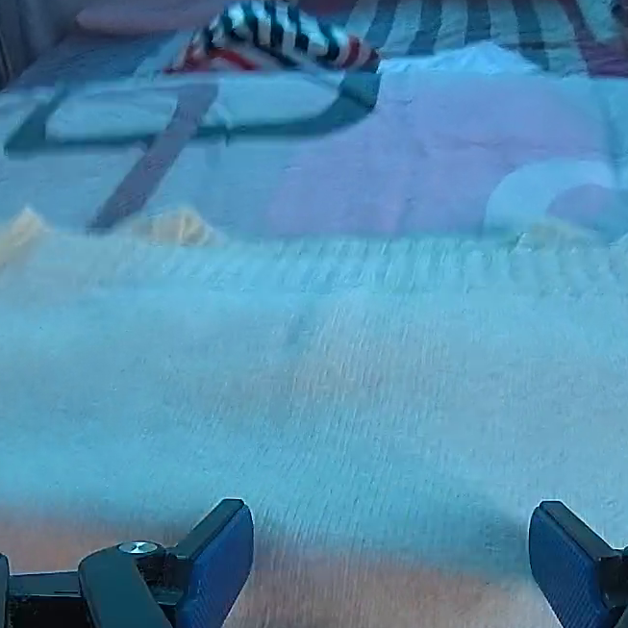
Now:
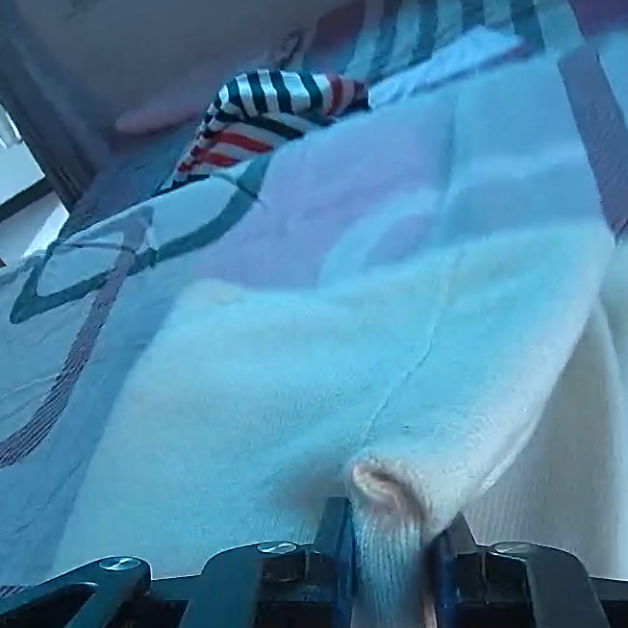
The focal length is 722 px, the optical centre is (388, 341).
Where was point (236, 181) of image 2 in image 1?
[337, 86]
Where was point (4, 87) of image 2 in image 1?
out of view
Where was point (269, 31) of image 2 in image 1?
out of view
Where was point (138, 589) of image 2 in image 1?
on the gripper
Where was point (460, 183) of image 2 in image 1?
out of view
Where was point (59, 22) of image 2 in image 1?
out of view
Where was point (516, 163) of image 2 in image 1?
out of view
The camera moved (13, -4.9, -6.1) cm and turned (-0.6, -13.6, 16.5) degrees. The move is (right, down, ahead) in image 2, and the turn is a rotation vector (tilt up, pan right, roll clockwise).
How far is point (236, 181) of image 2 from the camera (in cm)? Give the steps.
In image 1: (337, 86)
Lens distortion: too large to triangulate
Estimated depth ≈ 49.5 cm
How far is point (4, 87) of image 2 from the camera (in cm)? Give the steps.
In image 1: out of view, so can't triangulate
Estimated depth ≈ 189.9 cm
